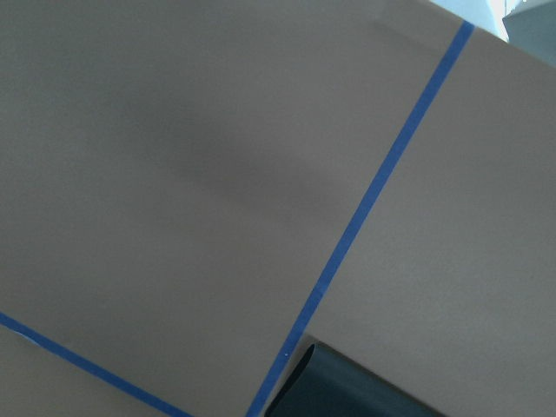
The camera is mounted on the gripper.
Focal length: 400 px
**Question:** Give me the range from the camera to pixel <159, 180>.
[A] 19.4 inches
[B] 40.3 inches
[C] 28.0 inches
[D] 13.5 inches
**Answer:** [D]

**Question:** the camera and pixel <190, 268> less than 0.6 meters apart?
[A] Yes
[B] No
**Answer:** [A]

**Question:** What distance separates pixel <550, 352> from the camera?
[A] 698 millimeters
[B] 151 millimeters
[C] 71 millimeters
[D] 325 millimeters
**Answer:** [D]

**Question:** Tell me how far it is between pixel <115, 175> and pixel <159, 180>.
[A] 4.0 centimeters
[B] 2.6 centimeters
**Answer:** [A]

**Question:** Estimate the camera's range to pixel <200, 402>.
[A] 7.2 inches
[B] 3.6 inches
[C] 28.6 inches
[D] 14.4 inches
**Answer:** [D]

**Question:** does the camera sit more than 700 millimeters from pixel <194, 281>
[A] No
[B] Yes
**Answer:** [A]

